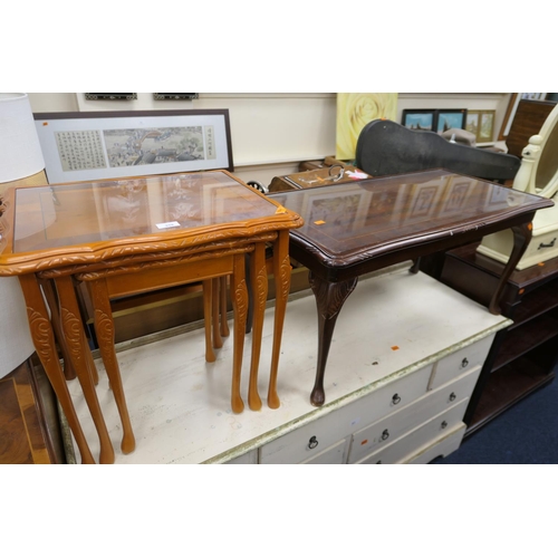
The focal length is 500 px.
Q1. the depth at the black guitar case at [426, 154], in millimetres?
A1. The camera is 2435 mm from the black guitar case at [426, 154].

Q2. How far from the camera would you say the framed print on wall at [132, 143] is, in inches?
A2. I'd say 81.3 in.

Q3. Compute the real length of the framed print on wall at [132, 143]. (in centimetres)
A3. Maybe 78.1 cm.

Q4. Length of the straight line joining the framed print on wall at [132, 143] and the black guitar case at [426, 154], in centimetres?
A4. Just about 138.6 cm.

